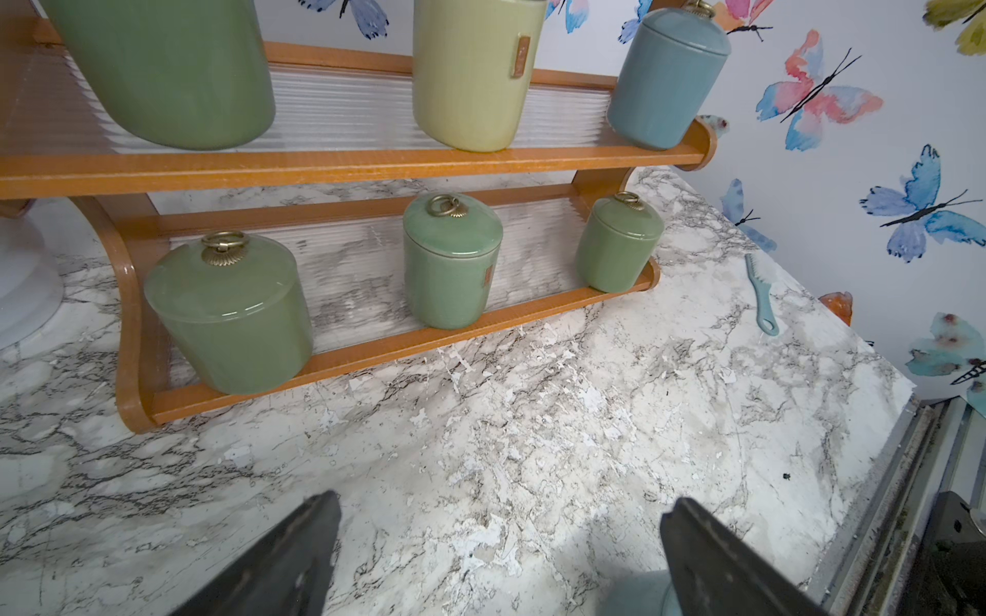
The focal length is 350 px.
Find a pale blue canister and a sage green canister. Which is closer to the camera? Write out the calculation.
Pale blue canister: pixel (679, 47), depth: about 25.8 cm
Sage green canister: pixel (224, 293), depth: about 19.3 cm
Comparison: 19.3 < 25.8
Answer: sage green canister
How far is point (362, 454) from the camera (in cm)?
26.2
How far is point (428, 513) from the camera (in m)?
0.251
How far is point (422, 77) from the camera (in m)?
0.216
